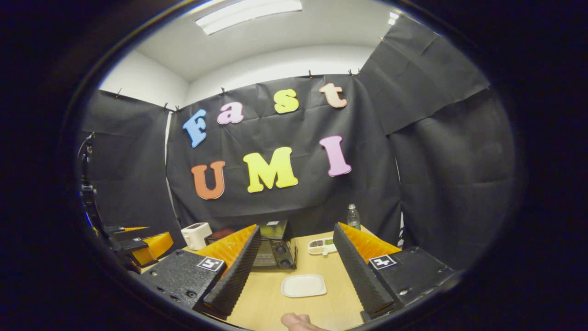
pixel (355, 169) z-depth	97 centimeters.
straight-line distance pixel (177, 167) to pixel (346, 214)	142 centimeters.
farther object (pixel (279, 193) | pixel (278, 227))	Pixel (279, 193).
